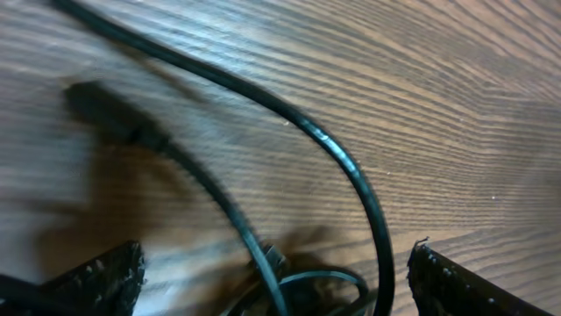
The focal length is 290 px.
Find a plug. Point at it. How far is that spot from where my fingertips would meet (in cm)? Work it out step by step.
Where the fingertips would meet: pixel (278, 259), depth ≈ 9.5 cm
Plug: pixel (102, 108), depth ≈ 9.0 cm
Forward = object depth - fingertip depth = 9.0 - 9.5 = -0.5 cm
Right of the fingertips ≈ -5.6 cm
Down from the fingertips ≈ -5.0 cm
Distance = sqrt(forward^2 + right^2 + down^2) = sqrt((-0.5)^2 + (-5.6)^2 + (-5.0)^2) = 7.5 cm
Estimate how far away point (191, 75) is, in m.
0.100
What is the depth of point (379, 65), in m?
0.134
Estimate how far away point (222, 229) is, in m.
0.111
